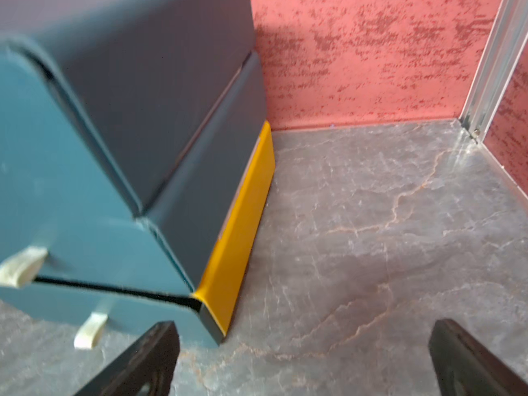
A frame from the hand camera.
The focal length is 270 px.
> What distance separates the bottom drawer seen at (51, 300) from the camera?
21.3cm
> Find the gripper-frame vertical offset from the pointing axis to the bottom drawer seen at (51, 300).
down 8.6cm
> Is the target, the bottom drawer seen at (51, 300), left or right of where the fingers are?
left
